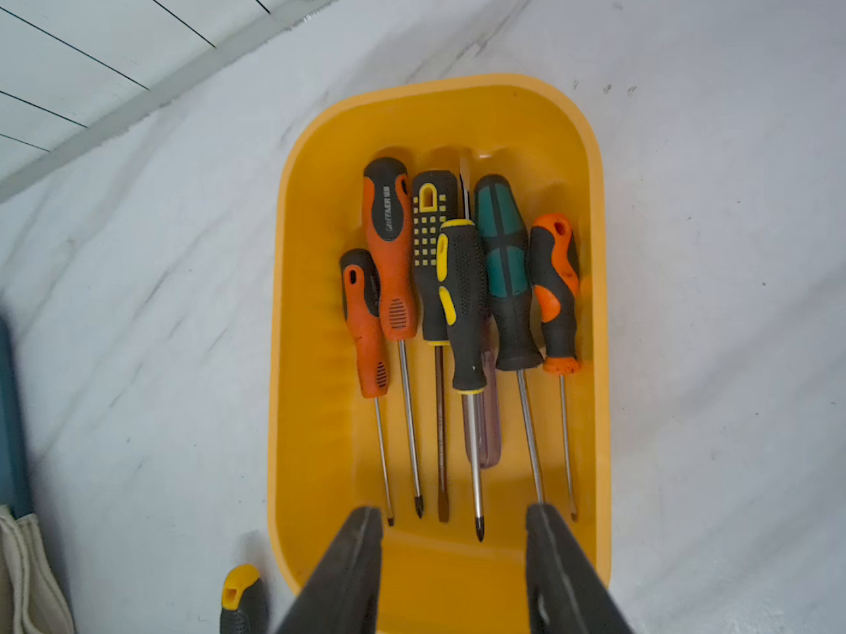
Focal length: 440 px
the beige cloth at 20,627 gripper-relative location: 0.311 meters left, 0.261 meters down and 0.112 meters forward
forward reach from the fingertips to the orange screwdriver at 388,198: 0.176 meters
finger alignment to the orange screwdriver at 388,198: 0.038 meters left and 0.016 meters up
